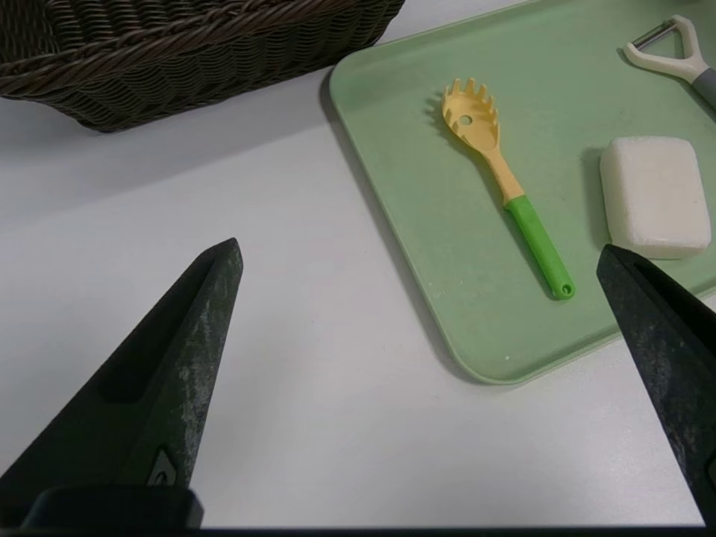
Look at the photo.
Ranking the tray at (539, 49) and the green handle at (519, 207) by depth, the farther comes out as the tray.
The real-world width of the white soap bar at (655, 202) is close to 0.063m.
In camera coordinates, the white soap bar at (655, 202) has a depth of 0.316m.
